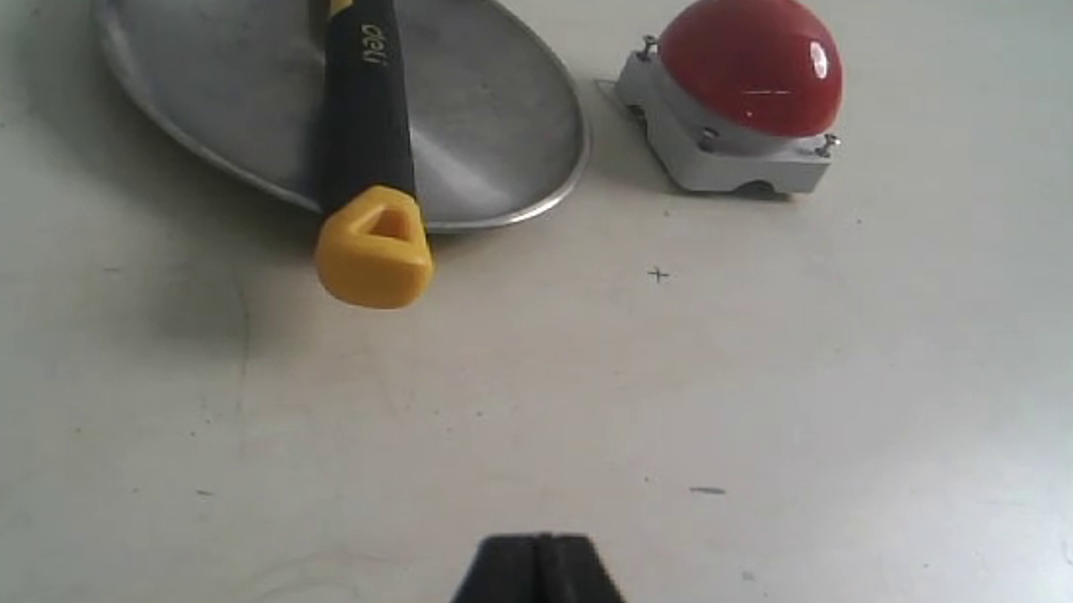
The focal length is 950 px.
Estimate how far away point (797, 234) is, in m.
0.427
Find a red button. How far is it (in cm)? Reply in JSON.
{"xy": [745, 51], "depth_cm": 39.9}
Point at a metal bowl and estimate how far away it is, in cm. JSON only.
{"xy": [207, 8], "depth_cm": 36.9}
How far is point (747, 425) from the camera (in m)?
0.333
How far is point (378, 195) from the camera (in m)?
0.268
